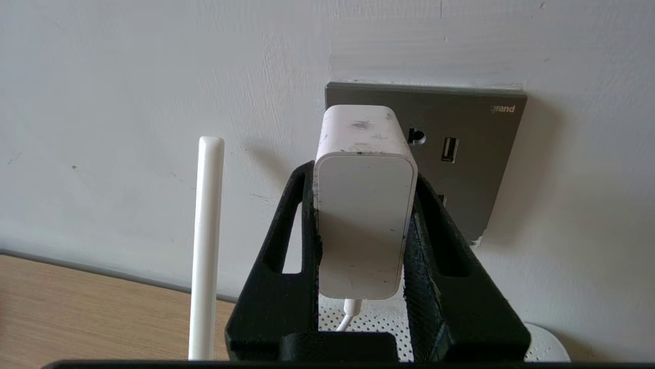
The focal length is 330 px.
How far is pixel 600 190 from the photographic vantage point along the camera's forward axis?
147 mm

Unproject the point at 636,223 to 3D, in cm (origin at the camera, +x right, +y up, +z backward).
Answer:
(14.3, -1.6, -15.2)

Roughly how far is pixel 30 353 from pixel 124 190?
0.499 feet

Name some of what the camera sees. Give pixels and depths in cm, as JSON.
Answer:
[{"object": "socket", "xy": [463, 154], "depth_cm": 14.7}, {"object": "adapter", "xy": [364, 205], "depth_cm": 10.0}]

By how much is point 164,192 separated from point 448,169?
18.2 cm

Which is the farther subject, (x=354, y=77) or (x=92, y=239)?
(x=92, y=239)

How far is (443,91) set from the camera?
134mm

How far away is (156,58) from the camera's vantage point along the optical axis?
6.66 inches

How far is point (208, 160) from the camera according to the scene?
173 mm

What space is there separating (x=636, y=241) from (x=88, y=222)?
1.166ft

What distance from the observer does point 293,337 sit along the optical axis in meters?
0.061

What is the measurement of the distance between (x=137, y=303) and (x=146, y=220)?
0.266 ft

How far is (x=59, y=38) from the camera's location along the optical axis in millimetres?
177

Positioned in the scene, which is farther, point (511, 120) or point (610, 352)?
point (610, 352)

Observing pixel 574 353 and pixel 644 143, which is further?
pixel 574 353

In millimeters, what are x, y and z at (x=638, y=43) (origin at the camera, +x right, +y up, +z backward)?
(110, 52, -116)

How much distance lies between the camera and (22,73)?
0.645 ft

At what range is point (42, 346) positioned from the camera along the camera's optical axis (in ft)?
0.840
